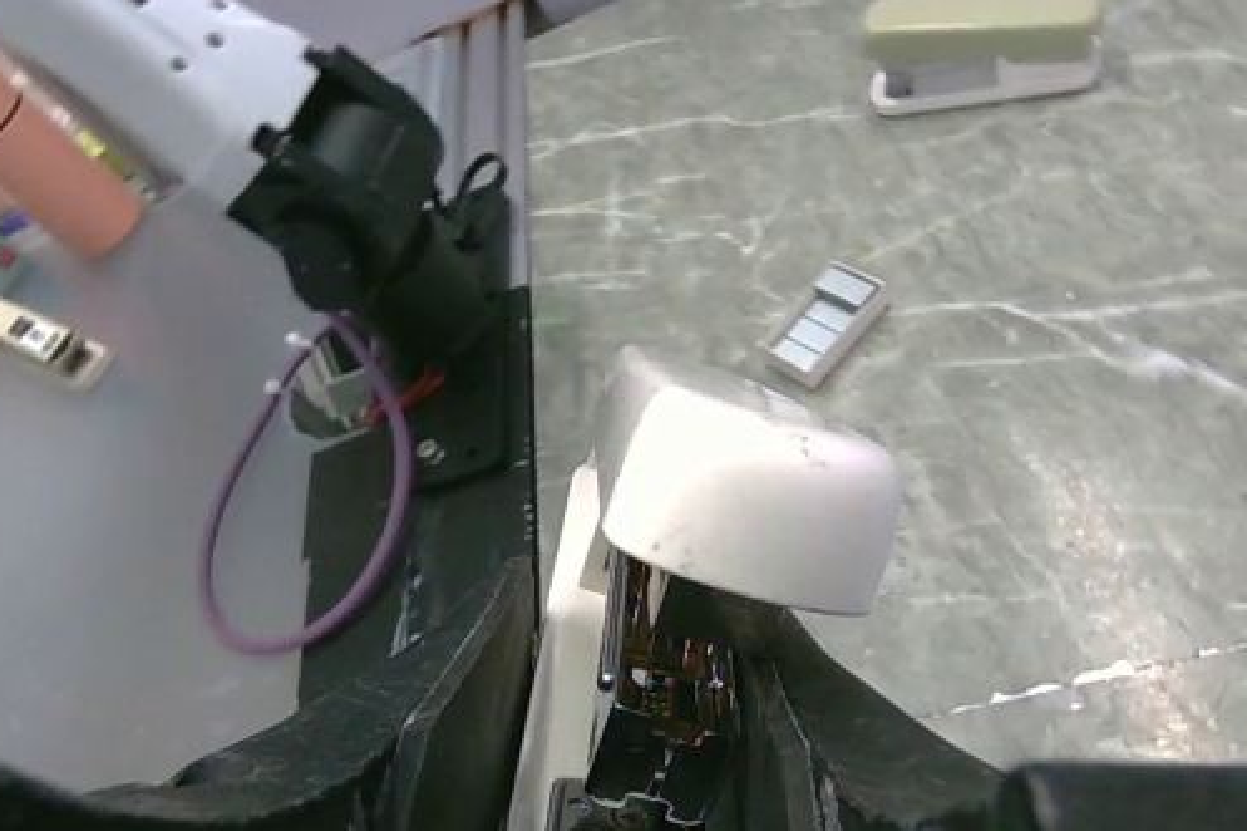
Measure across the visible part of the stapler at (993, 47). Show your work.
True size ≈ 10.0 cm
Opposite edges: (871, 58), (1098, 39)
Size in pixels = √((1098 − 871)² + (58 − 39)²) = 228 px
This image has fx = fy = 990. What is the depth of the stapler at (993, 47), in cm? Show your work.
Depth = focal length × true size ÷ size in pixels = 990 × 10.0 ÷ 228 = 43.4 cm
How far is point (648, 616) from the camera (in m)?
0.12
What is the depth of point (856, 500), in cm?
9.2
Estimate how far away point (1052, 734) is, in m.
0.32
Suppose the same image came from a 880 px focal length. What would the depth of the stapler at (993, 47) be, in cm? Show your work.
Depth = focal length × true size ÷ size in pixels = 880 × 10.0 ÷ 228 = 38.6 cm
